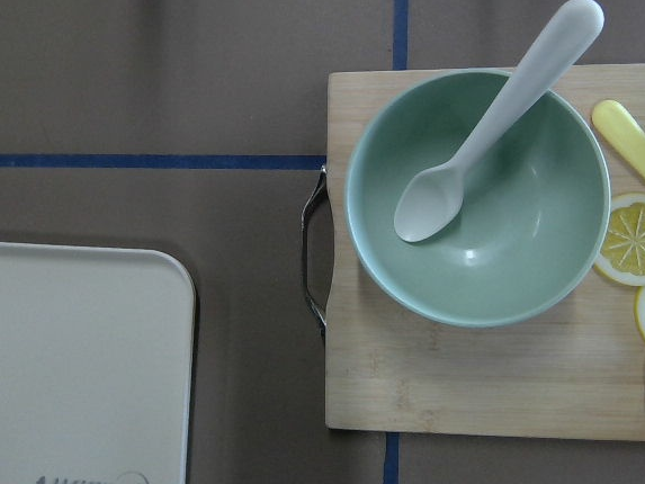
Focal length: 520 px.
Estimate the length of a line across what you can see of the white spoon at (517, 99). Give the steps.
Real size ~ 16.1 cm
Edge pixels: (399, 236), (599, 5)
Size in the image = sqrt((599 - 399)**2 + (236 - 5)**2) = 306 px
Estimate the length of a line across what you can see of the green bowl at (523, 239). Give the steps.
Real size ~ 13.5 cm
Edge pixels: (477, 70), (477, 326)
Size in the image = 326 - 70 = 256 px
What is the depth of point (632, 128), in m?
0.335
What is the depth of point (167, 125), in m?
0.382
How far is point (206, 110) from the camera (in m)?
0.380
